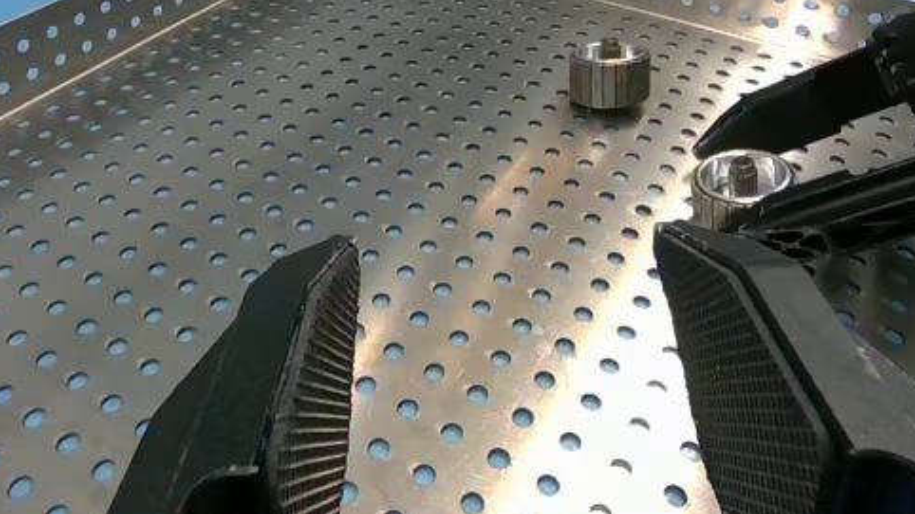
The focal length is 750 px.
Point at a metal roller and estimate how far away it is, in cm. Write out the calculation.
Position in the image: (612, 71)
Edges: (570, 73), (650, 73)
Apparent span = 650 - 570 = 80 px
Real span ≈ 3.6 cm
Distance = focal length * real span / apparent span = 750 * 3.6 / 80 = 33.8 cm
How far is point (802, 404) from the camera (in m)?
0.07
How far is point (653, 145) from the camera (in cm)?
31.8
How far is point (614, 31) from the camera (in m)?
0.40
